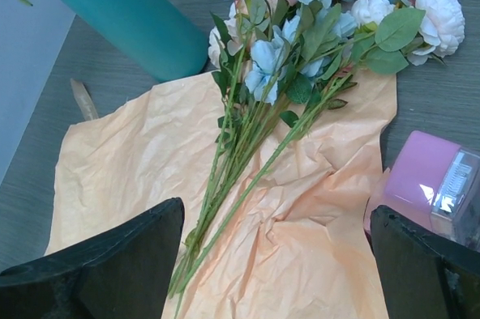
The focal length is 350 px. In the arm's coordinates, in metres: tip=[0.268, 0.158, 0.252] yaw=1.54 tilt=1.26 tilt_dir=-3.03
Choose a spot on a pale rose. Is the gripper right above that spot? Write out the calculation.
Pale rose: at (440, 31)
Where the gripper would land: (359, 252)
Gap right in the picture ≈ 0.094 m
Gap up in the picture ≈ 0.214 m
Picture right, in the arm's axes = (cos(yaw), sin(yaw)) = (cos(1.54), sin(1.54)) = (0.031, 1.000)
Picture up, in the arm's axes = (-sin(yaw), cos(yaw)) = (-1.000, 0.031)
Move = gap right * picture right + gap up * picture up = 0.094 * (0.031, 1.000) + 0.214 * (-1.000, 0.031) = (-0.211, 0.101) m
Goal = tip + move = (0.268, 0.158) + (-0.211, 0.101) = (0.057, 0.259) m
Distance to move = sqrt((-0.211)^2 + 0.101^2) = 0.234 m
Lined up (within 0.02 m)? 0.234 >= 0.02, so no
